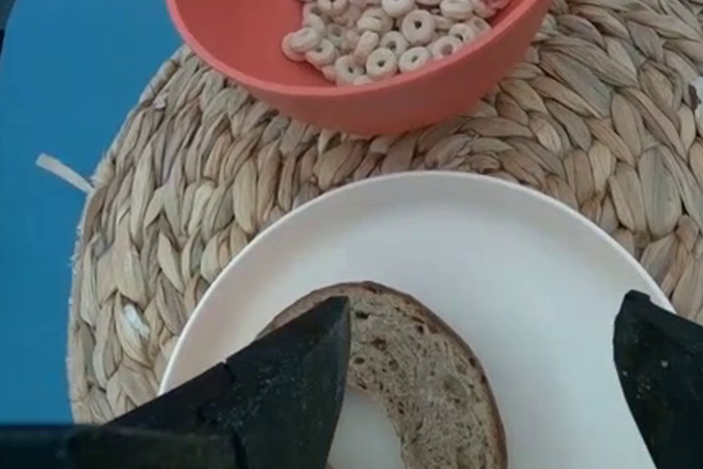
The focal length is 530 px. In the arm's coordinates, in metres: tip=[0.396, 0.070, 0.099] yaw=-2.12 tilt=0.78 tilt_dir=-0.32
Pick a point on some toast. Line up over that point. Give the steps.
Toast: pixel (416, 370)
Where the gripper would land: (510, 366)
Gap right in the image ≈ -0.029 m
Gap up in the image ≈ -0.002 m
Image right, in the arm's axes = (cos(yaw), sin(yaw)) = (cos(-2.12), sin(-2.12)) = (-0.522, -0.853)
Image up, in the arm's axes = (-sin(yaw), cos(yaw)) = (0.853, -0.522)
Move = gap right × image right + gap up × image up = -0.029 × (-0.522, -0.853) + (-0.002) × (0.853, -0.522) = (0.013, 0.026) m
New position = tip + move = (0.396, 0.070) + (0.013, 0.026) = (0.409, 0.096) m
Distance to move = √(0.013² + 0.026²) = 0.029 m
Lined up already (within 0.02 m)? 0.029 ≥ 0.02, so no
